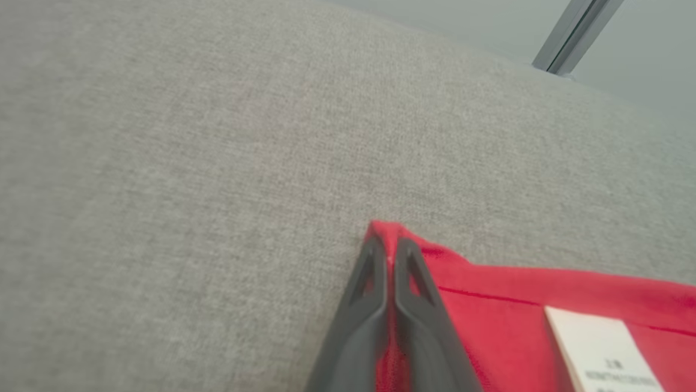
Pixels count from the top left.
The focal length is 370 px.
Give the depth of the point at [596, 348] relative to the camera. -> 91 mm
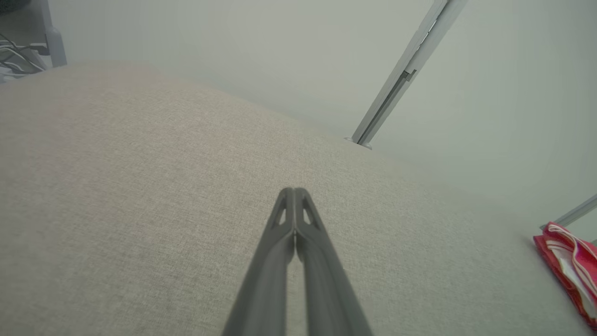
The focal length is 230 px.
Give the depth of the point at [154, 296] relative to the camera. -> 152 mm
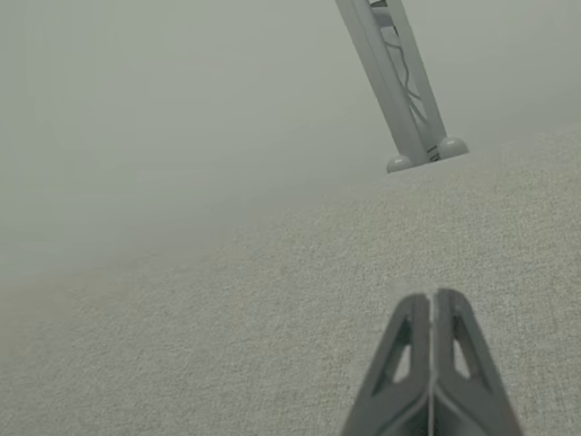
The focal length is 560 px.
Give the depth of the point at [226, 52] relative to the camera. -> 766 mm
